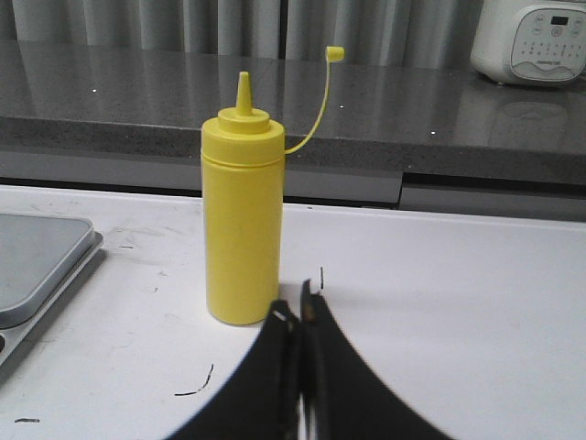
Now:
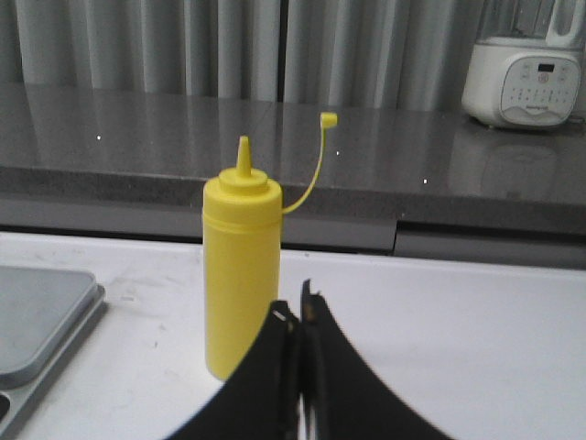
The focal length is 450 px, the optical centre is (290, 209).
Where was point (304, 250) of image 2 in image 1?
[307, 204]
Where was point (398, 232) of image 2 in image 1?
[404, 185]
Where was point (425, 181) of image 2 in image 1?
[432, 133]
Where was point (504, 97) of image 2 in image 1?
[515, 52]
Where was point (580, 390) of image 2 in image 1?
out of view
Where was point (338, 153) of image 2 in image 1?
[342, 107]
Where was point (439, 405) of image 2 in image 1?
[444, 349]
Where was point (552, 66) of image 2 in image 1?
[566, 19]
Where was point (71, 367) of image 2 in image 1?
[69, 310]
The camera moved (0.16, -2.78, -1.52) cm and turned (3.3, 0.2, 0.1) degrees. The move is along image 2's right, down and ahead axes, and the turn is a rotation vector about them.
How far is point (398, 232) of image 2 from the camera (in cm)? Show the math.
Match in image 1: (404, 185)
Lens distortion: small
Corrected for the turn = (404, 185) rotated by (-3.3, -0.2, -0.1) degrees = (402, 211)
Parallax in y = 211 - 232 = -21 px
Pixels from centre = 211 - 209 = 2 px
Depth = (focal length * move down - pixels from centre * move ahead) / parallax = (450 * (-2.78) - 2 * (-1.52)) / (-21) = (-1251 - (-3.04)) / (-21) = -1247.96 / (-21) = 59.4 cm
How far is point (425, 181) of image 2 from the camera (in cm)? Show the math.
Match in image 1: (432, 133)
Lens distortion: small
Corrected for the turn = (432, 133) rotated by (-3.3, -0.2, -0.1) degrees = (429, 159)
Parallax in y = 159 - 181 = -22 px
Pixels from centre = 159 - 209 = -50 px
Depth = (focal length * move down - pixels from centre * move ahead) / parallax = (450 * (-2.78) - (-50) * (-1.52)) / (-22) = (-1251 - 76) / (-22) = -1327 / (-22) = 60.3 cm
